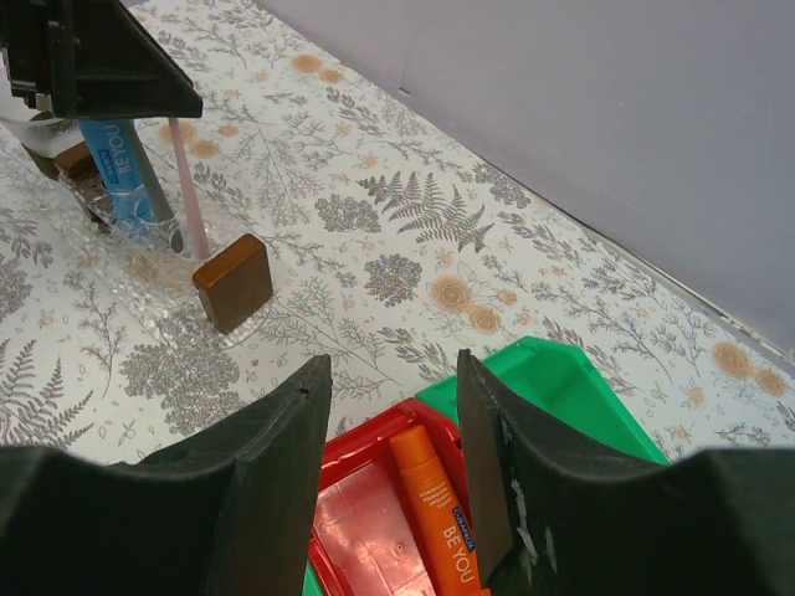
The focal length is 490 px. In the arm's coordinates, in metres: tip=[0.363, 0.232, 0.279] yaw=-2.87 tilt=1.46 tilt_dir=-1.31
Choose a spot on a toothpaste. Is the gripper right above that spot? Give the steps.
Toothpaste: pixel (116, 168)
Where the gripper would land: (352, 516)
Error right in the image ≈ -0.207 m
Error up in the image ≈ 0.235 m
Image right, in the arm's axes = (cos(yaw), sin(yaw)) = (cos(-2.87), sin(-2.87)) = (-0.963, -0.268)
Image up, in the arm's axes = (-sin(yaw), cos(yaw)) = (0.268, -0.963)
Move = error right × image right + error up × image up = -0.207 × (-0.963, -0.268) + 0.235 × (0.268, -0.963) = (0.262, -0.171) m
Target = tip + move = (0.363, 0.232) + (0.262, -0.171) = (0.625, 0.061) m
Length of the move = √(0.262² + (-0.171)²) = 0.313 m
Lined up (within 0.02 m)? 0.313 ≥ 0.02, so no
